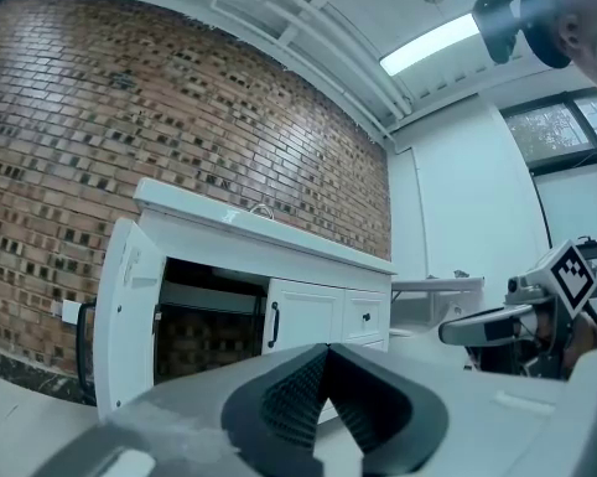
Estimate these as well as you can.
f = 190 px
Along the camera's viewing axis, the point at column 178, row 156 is 810 mm out.
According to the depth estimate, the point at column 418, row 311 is 1344 mm from the camera.
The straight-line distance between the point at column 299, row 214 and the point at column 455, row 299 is 1116 mm.
